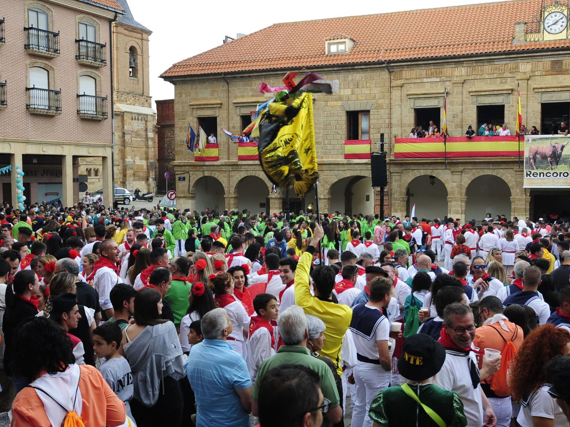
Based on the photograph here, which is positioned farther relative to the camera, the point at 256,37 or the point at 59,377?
the point at 256,37

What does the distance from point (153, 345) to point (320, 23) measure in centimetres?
3021

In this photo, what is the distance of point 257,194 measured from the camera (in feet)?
109

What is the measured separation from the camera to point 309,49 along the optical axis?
30318 millimetres

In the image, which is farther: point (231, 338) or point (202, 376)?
point (231, 338)

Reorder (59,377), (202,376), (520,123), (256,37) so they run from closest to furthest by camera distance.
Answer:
1. (59,377)
2. (202,376)
3. (520,123)
4. (256,37)

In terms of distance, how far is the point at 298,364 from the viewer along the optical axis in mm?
3056

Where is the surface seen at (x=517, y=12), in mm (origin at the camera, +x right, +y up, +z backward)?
(10890, 9422, -28004)

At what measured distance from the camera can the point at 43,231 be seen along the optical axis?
12740 mm

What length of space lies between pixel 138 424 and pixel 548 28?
2626cm

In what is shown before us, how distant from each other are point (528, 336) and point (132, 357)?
2.90m

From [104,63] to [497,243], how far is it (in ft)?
67.2

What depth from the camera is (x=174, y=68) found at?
1244 inches

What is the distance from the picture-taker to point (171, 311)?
581cm

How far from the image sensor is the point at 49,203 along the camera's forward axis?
91.8 feet

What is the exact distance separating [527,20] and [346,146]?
9.77m

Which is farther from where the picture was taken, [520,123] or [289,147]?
[520,123]

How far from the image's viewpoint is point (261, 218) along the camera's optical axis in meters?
19.8

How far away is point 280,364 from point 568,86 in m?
25.4

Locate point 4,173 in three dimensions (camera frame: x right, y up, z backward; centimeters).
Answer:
(-1235, 176, -2596)

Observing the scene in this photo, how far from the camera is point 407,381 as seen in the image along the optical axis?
3.61 meters

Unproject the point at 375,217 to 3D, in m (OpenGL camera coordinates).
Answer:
(3.45, -0.15, -22.64)

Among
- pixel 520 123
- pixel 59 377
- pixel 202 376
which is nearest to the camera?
pixel 59 377
